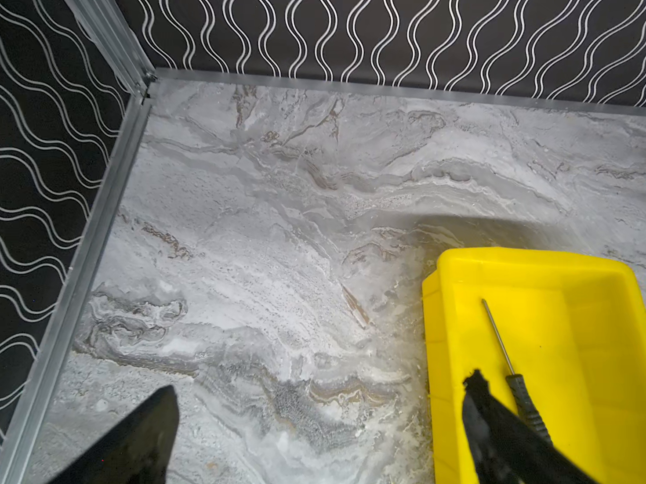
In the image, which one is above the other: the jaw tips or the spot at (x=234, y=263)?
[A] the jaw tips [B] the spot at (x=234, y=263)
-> B
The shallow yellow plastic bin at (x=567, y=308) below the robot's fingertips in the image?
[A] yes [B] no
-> B
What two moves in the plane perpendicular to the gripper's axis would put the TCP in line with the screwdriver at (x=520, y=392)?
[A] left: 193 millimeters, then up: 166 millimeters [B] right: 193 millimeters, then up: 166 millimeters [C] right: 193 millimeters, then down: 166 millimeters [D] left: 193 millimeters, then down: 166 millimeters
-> C
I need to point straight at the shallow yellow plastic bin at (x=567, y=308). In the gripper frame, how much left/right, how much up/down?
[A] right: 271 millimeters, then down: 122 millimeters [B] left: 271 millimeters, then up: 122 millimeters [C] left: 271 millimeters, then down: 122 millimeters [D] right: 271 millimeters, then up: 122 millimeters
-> A
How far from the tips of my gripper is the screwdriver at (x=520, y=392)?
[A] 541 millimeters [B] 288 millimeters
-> B
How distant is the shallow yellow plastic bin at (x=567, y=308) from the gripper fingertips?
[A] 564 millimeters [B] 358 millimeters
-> B
